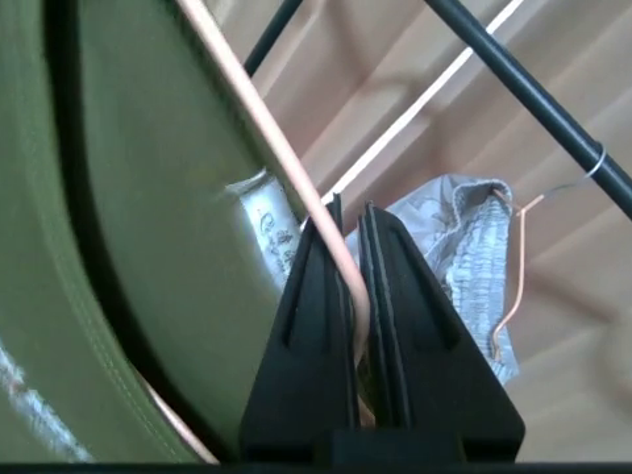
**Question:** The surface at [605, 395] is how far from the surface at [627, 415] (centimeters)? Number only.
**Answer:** 3.4

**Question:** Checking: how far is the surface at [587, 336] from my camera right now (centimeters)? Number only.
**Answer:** 57.6

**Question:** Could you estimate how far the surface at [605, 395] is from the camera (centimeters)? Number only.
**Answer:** 58.2

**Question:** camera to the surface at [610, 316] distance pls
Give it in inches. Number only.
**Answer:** 21.7

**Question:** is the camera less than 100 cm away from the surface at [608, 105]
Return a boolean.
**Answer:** true

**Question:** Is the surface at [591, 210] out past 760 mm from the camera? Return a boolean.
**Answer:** false

